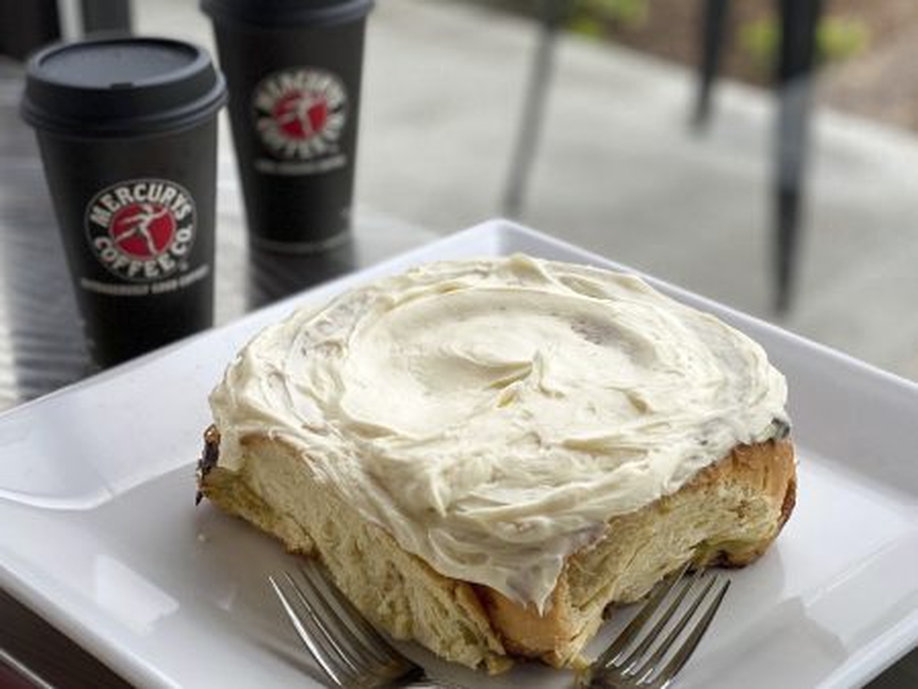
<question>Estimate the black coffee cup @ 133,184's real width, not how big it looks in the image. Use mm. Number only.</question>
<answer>73</answer>
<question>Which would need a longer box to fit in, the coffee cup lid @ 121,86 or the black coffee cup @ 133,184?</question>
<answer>black coffee cup</answer>
